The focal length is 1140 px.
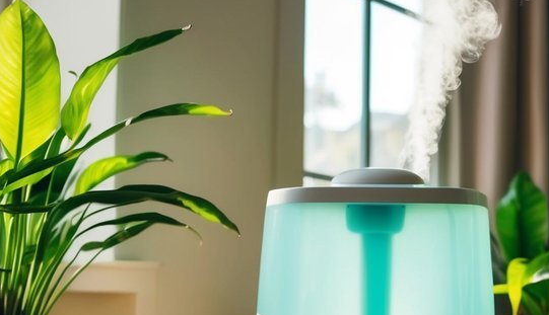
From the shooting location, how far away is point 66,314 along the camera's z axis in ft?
8.46

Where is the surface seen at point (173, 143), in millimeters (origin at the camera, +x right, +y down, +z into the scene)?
(-231, -32, 2601)

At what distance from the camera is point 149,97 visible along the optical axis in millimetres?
2578

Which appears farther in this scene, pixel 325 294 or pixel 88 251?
pixel 88 251

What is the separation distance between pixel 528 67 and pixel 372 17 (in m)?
0.61

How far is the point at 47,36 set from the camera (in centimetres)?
188

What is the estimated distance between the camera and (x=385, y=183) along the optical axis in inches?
69.5

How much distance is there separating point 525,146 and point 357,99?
0.71m

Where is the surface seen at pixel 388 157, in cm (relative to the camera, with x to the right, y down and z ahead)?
(34, 0, 344)

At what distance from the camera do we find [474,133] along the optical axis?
370cm

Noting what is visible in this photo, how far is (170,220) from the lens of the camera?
195 centimetres

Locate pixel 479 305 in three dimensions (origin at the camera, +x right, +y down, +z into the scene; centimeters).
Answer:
(32, 23, 175)

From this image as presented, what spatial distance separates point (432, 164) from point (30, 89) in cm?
198

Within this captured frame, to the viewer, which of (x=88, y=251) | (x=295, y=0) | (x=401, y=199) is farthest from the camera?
(x=295, y=0)

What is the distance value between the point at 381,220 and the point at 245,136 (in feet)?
3.66

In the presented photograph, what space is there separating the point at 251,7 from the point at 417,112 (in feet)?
2.97

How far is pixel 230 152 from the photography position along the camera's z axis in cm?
276

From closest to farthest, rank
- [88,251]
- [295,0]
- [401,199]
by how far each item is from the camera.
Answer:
[401,199] → [88,251] → [295,0]

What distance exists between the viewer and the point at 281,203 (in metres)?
1.79

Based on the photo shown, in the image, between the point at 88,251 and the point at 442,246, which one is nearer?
the point at 442,246

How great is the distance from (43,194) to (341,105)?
1450 millimetres

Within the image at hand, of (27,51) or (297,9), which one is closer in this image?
(27,51)

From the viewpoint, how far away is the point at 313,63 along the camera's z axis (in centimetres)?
317
